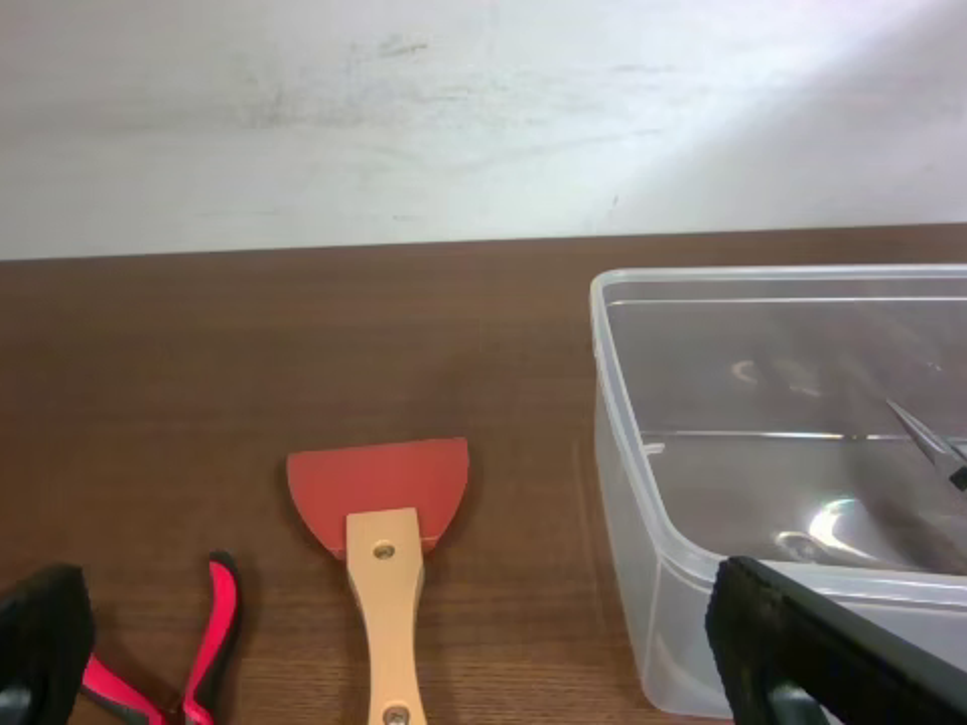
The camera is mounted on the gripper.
If something struck the pliers seen at (105, 685) on its left as seen in the photo, would the pliers seen at (105, 685) move toward the edge or the middle of the frame? the middle
If the hand sits mid-frame, which side of it, right or left, has less room to spare because of the pliers seen at (105, 685)? left
